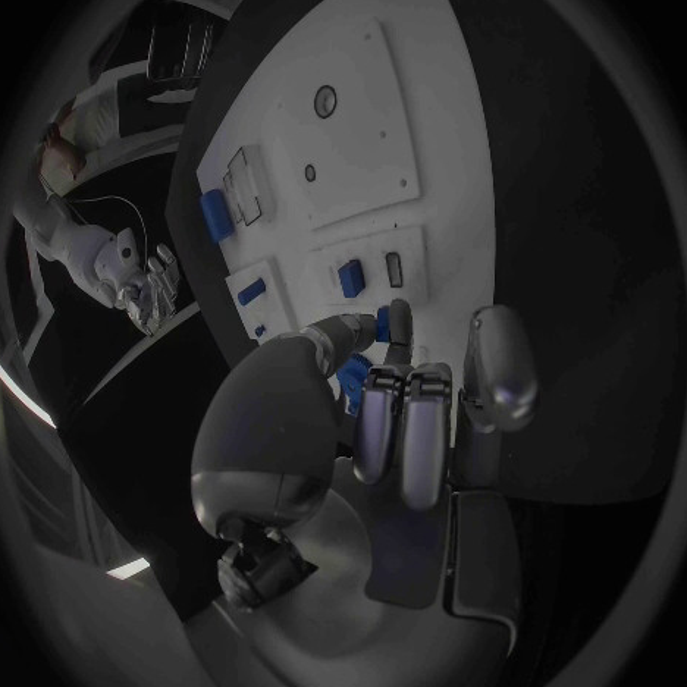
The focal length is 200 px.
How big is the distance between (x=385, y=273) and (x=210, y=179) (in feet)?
1.017

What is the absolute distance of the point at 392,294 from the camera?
16.3 centimetres

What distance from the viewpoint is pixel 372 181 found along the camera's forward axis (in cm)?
12.8

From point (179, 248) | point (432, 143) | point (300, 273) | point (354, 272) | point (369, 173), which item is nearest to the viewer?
point (432, 143)

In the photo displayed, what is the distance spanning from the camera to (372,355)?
220 mm

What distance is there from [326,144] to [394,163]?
5.9 cm

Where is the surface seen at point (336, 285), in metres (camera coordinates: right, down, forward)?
(-0.007, -0.045, 0.193)

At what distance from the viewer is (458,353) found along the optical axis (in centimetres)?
16.0

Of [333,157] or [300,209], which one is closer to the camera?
[333,157]

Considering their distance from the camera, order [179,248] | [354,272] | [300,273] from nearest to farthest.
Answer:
[354,272]
[300,273]
[179,248]

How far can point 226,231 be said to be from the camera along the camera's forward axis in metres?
0.249

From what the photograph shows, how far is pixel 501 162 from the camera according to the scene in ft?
0.267

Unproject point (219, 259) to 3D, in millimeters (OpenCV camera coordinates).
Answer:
(-247, -135, 341)

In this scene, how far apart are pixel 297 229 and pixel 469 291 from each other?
0.562ft

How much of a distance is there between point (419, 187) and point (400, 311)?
0.233 ft

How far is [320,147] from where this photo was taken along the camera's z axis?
0.439 feet

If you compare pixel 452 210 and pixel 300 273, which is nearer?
pixel 452 210

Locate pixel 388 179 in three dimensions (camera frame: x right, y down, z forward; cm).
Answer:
(3.1, -9.3, 12.2)

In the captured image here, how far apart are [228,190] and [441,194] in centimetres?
25.5

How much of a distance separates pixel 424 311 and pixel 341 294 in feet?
0.265

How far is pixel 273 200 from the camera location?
0.640 ft

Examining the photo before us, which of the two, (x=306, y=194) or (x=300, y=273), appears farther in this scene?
(x=300, y=273)

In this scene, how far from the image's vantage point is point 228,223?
247 millimetres
